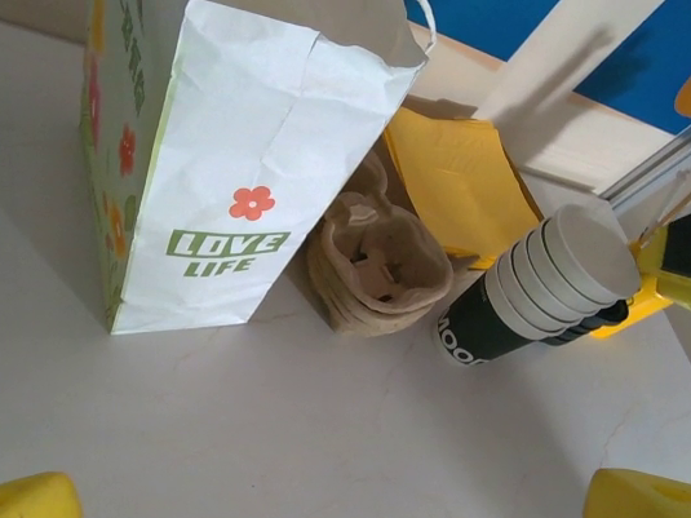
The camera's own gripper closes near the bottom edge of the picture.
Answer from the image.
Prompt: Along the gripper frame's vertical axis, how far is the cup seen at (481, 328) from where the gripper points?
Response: 144 mm down

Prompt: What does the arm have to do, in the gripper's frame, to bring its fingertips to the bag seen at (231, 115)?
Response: 43 mm left, 52 mm up, 169 mm forward

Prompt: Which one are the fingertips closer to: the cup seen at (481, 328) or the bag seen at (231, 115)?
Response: the bag

